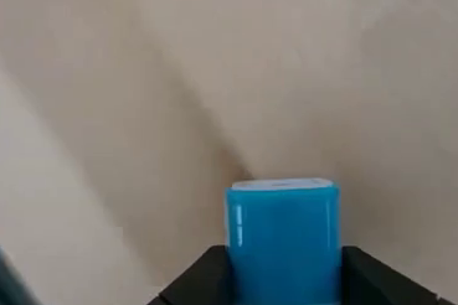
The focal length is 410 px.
Compute the x-y correction (gripper frame, no approach) needed to point the gripper at the blue plug-in charger. Measure in centimetres.
Answer: 0.2 centimetres to the left, 1.0 centimetres up
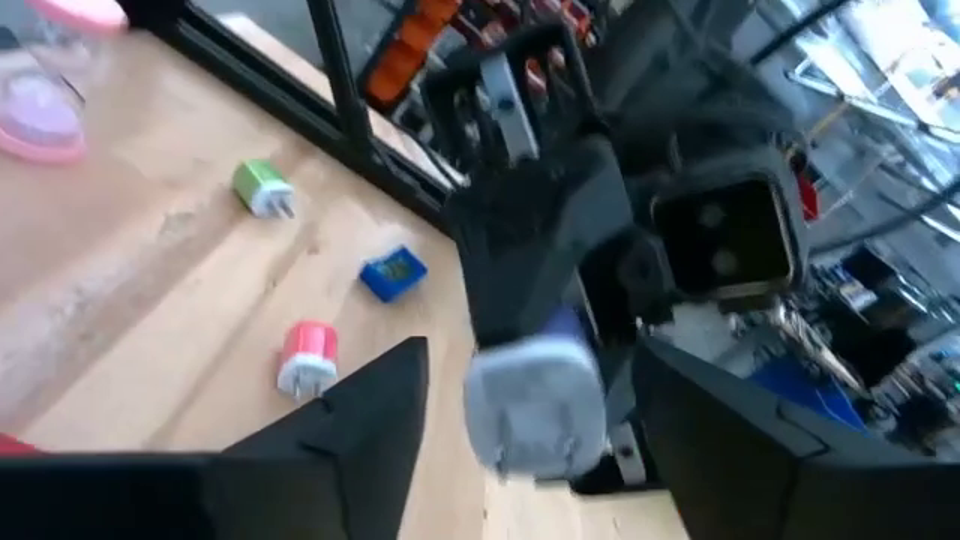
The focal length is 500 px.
Compute the x-y correction (gripper frame, no approach) needed to point the gripper at the block. Measure in centimetres.
Answer: 0.2 centimetres to the left, 0.6 centimetres down
